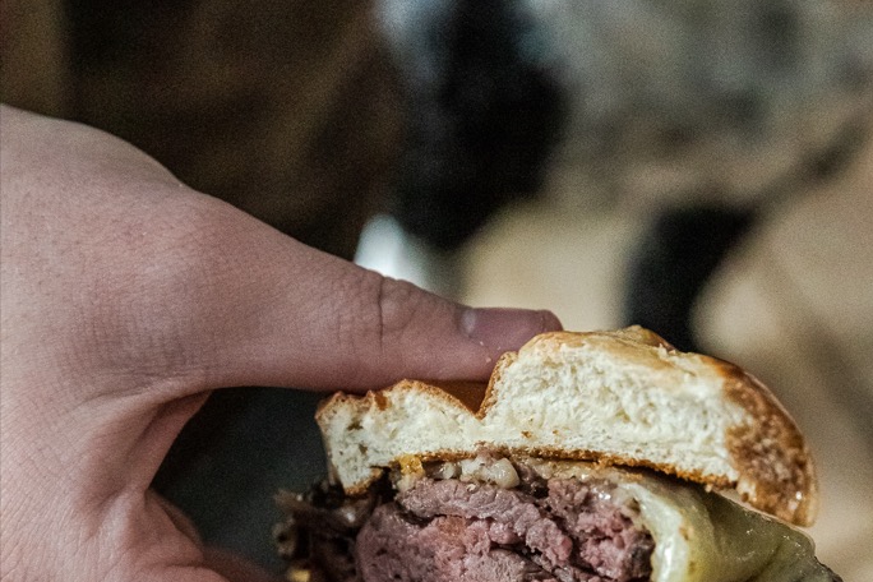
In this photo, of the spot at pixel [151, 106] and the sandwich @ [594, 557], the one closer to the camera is the sandwich @ [594, 557].
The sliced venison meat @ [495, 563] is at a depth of thirty-two centimetres.
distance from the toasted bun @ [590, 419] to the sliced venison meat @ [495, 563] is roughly four centimetres
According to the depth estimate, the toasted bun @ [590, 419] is twenty-nine centimetres from the camera.
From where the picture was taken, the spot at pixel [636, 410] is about twenty-nine centimetres away.
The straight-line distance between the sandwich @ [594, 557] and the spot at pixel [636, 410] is three centimetres.
